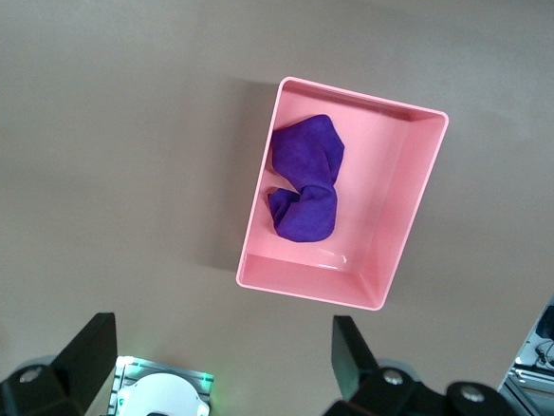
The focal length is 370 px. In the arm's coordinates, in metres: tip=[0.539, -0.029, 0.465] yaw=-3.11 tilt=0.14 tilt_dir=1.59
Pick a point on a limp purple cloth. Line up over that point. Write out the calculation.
Limp purple cloth: at (308, 147)
Going straight down, the gripper lands at: (243, 155)
Error right in the image ≈ 0.100 m
Error up in the image ≈ 0.020 m
Image right, in the arm's axes = (cos(yaw), sin(yaw)) = (cos(-3.11), sin(-3.11)) = (-1.000, -0.032)
Image up, in the arm's axes = (-sin(yaw), cos(yaw)) = (0.032, -1.000)
Move = error right × image right + error up × image up = 0.100 × (-1.000, -0.032) + 0.020 × (0.032, -1.000) = (-0.099, -0.023) m
Goal = tip + move = (0.539, -0.029) + (-0.099, -0.023) = (0.440, -0.052) m
Distance to move = √((-0.099)² + (-0.023)²) = 0.102 m
Lined up before moving (within 0.02 m)? 0.102 ≥ 0.02, so no
